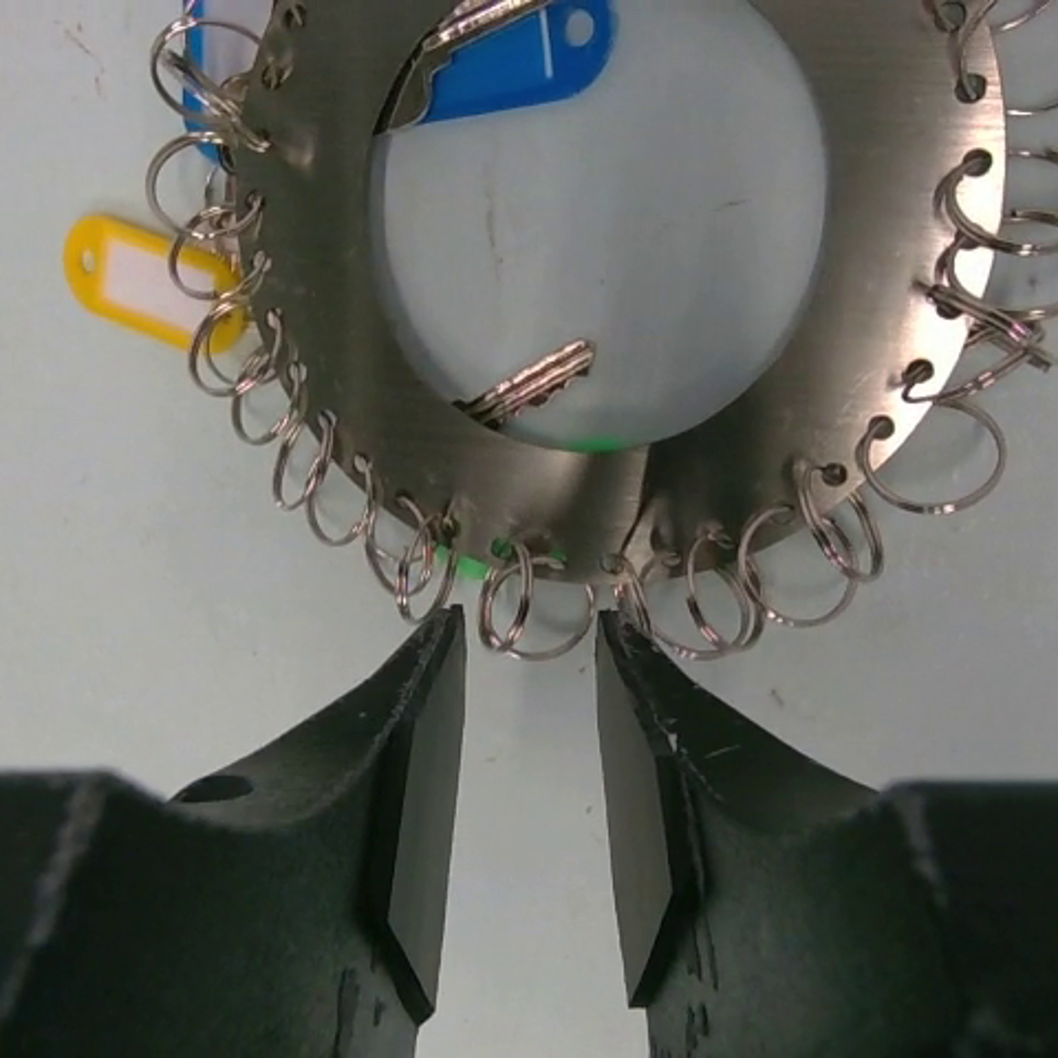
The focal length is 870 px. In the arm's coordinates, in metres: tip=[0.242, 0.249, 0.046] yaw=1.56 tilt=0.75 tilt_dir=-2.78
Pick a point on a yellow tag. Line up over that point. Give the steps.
Yellow tag: pixel (117, 263)
Where the gripper would land: (576, 592)
Gap right in the image ~ -0.111 m
Gap up in the image ~ 0.069 m
Image right, in the arm's axes = (cos(yaw), sin(yaw)) = (cos(1.56), sin(1.56)) = (0.011, 1.000)
Image up, in the arm's axes = (-sin(yaw), cos(yaw)) = (-1.000, 0.011)
Move = gap right * image right + gap up * image up = -0.111 * (0.011, 1.000) + 0.069 * (-1.000, 0.011) = (-0.070, -0.110) m
New position = tip + move = (0.242, 0.249) + (-0.070, -0.110) = (0.172, 0.139) m
Length of the move = sqrt((-0.070)**2 + (-0.110)**2) = 0.130 m
Lined up before the move (within 0.02 m)? 0.130 >= 0.02, so no
